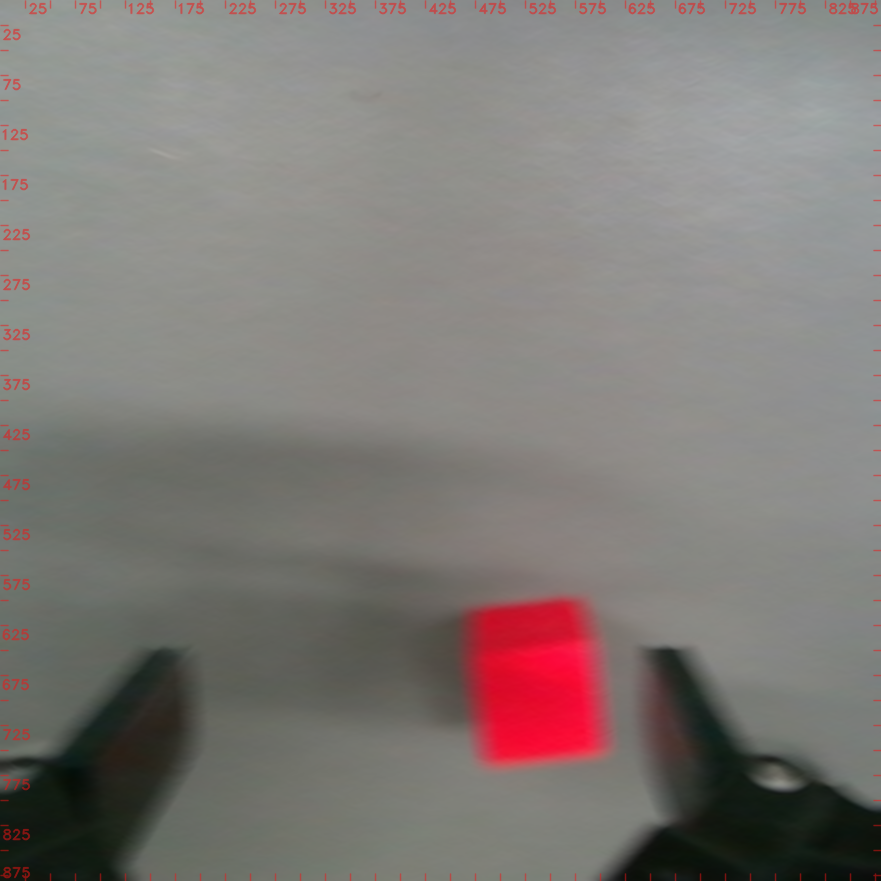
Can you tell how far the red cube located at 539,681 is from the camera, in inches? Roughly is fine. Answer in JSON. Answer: {"result_in": 9}
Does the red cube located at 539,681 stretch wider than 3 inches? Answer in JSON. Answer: {"result": false}
